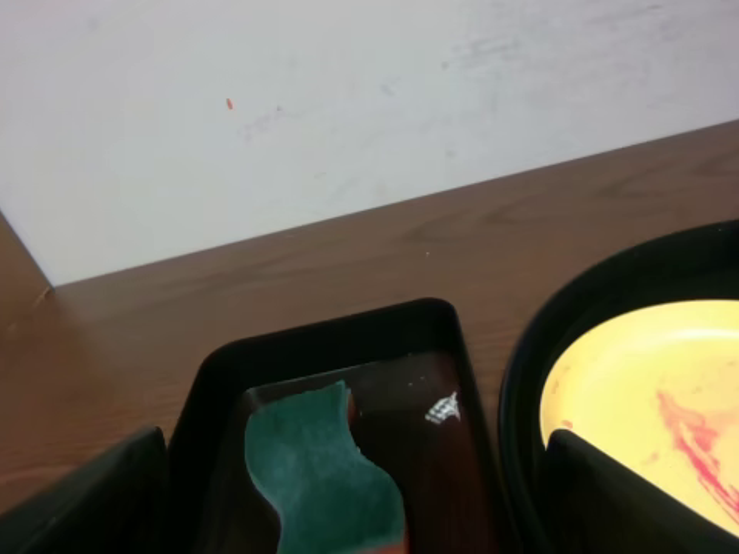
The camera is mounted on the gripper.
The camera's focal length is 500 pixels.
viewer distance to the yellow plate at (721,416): 26 cm
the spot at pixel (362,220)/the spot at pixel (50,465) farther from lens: the spot at pixel (362,220)
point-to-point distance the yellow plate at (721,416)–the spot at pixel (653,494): 24 cm
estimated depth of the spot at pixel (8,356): 54 cm
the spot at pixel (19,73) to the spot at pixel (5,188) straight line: 15 cm
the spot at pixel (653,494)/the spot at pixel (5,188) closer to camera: the spot at pixel (653,494)
